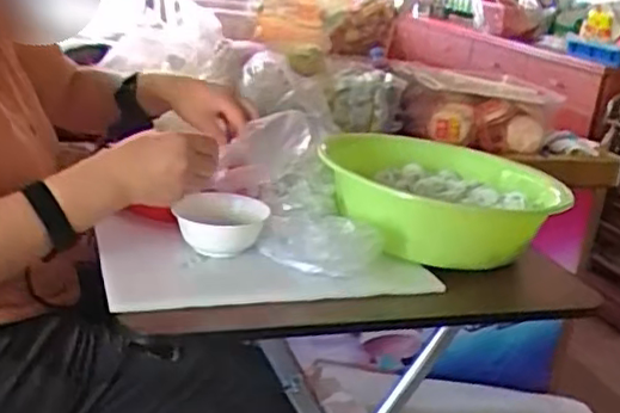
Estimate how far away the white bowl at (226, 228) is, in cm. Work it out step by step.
Edge pixels: (171, 210), (270, 210)
Actual span ≈ 12.1 cm
Apparent span = 270 − 171 = 99 px
Focal length ≈ 730 px
Depth = focal length × actual span / apparent span = 730 × 12.1 / 99 = 89.2 cm
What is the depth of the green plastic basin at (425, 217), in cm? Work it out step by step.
Edge pixels: (318, 153), (574, 203)
Actual span ≈ 35.9 cm
Apparent span = √((574 − 318)² + (203 − 153)²) = 261 px
Depth = focal length × actual span / apparent span = 730 × 35.9 / 261 = 100.4 cm
